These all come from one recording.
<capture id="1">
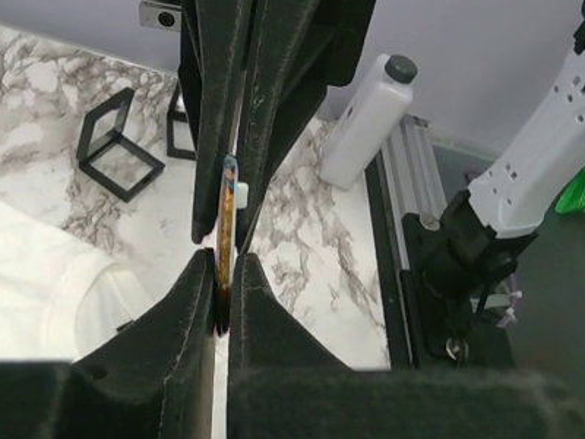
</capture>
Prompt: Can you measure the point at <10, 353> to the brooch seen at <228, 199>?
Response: Approx. 408 mm.

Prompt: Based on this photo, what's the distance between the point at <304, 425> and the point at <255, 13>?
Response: Approx. 127 mm.

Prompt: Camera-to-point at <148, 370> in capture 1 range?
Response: Approx. 75 mm.

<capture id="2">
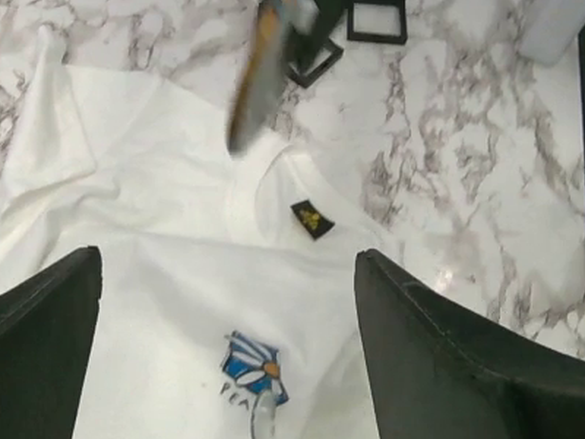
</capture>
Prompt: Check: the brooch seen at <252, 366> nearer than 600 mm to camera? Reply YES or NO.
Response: YES.

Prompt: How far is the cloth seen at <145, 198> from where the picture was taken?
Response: Approx. 542 mm.

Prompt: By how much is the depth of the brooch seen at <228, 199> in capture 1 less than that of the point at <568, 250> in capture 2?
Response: 425 mm.

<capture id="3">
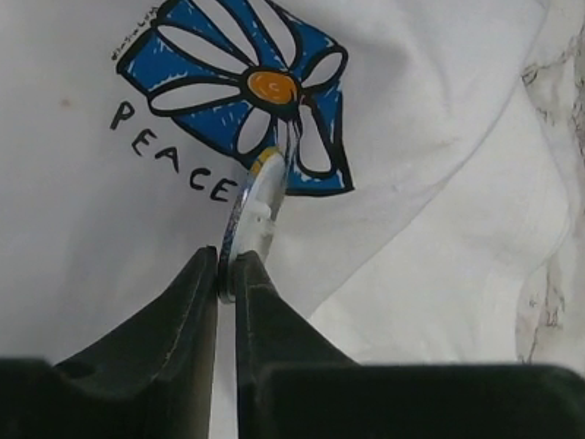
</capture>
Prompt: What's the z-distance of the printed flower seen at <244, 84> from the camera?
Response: Approx. 167 mm.

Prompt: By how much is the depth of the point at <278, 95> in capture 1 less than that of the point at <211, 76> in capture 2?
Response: 482 mm.

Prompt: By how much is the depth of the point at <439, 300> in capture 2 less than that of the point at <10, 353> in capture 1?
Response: 352 mm.

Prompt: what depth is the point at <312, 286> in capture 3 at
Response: Approx. 168 mm.

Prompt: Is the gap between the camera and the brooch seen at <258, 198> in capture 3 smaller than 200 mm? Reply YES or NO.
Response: YES.

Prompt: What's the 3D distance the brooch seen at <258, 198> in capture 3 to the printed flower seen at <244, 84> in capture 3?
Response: Approx. 37 mm.

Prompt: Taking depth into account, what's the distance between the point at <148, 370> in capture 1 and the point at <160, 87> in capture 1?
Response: Approx. 706 mm.

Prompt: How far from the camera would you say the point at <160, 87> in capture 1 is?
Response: Approx. 736 mm.

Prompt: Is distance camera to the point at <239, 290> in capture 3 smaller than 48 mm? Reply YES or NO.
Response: NO.

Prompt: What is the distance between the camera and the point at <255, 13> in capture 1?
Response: Approx. 142 mm.

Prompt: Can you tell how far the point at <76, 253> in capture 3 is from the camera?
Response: Approx. 173 mm.

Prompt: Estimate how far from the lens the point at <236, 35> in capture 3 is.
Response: Approx. 152 mm.

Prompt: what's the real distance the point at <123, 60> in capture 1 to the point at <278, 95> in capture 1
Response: Approx. 668 mm.

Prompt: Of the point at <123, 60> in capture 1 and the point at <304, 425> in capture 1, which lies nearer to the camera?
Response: The point at <304, 425> in capture 1.

